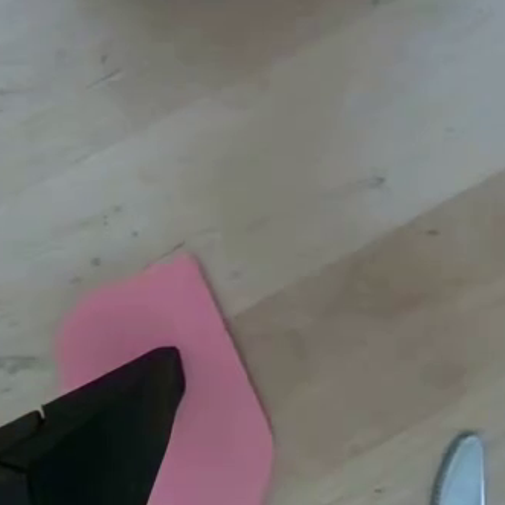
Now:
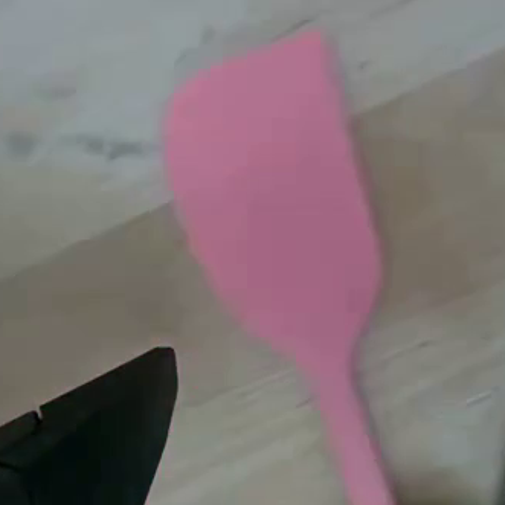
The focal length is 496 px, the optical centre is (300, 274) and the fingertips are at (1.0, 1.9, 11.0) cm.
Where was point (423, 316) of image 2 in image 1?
[317, 482]
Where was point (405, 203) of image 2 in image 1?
[285, 386]
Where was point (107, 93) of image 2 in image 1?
[3, 314]
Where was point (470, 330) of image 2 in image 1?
[363, 489]
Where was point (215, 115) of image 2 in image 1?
[108, 326]
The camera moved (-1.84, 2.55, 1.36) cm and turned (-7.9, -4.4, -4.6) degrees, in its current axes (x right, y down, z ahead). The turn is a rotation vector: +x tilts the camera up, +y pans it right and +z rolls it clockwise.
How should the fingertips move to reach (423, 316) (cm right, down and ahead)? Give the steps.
Match in image 1: (317, 482)
Lens distortion: small
With the camera's turn undone = (317, 482) rotated by (7.9, 4.4, 4.6) degrees = (340, 408)
Shift in y = 408 - 316 = 92 px
Pixels from centre = 408 - 274 = 134 px
Depth = (focal length * move down - pixels from centre * move ahead) / shift = (496 * 2.55 - 134 * 1.36) / 92 = (1264.8 - 182.24) / 92 = 1082.56 / 92 = 11.8 cm
Right of the camera = (x - centre x) * depth / focal length = (423 - 300) * 11.8 / 496 = 2.9 cm
Down from the camera = (y - centre y) * depth / focal length = (316 - 274) * 11.8 / 496 = 1.0 cm
From the fingertips = (right, down, depth) - fingertips = (2.9, 1.0, 11.8) - (1.0, 1.9, 11.0) = (1.9, -0.9, 0.8) cm
Is that point where the fingertips would close? maybe
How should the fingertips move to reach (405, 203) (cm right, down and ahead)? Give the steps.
Match in image 1: (285, 386)
Lens distortion: small
With the camera's turn undone = (285, 386) rotated by (7.9, 4.4, 4.6) degrees = (317, 316)
Shift in y = 316 - 203 = 113 px
Pixels from centre = 316 - 274 = 42 px
Depth = (focal length * move down - pixels from centre * move ahead) / shift = (496 * 2.55 - 42 * 1.36) / 113 = (1264.8 - 57.12) / 113 = 1207.68 / 113 = 10.7 cm
Right of the camera = (x - centre x) * depth / focal length = (405 - 300) * 10.7 / 496 = 2.3 cm
Down from the camera = (y - centre y) * depth / focal length = (203 - 274) * 10.7 / 496 = -1.5 cm
From the fingertips = (right, down, depth) - fingertips = (2.3, -1.5, 10.7) - (1.0, 1.9, 11.0) = (1.3, -3.4, -0.3) cm
Is that point where the fingertips would close? no
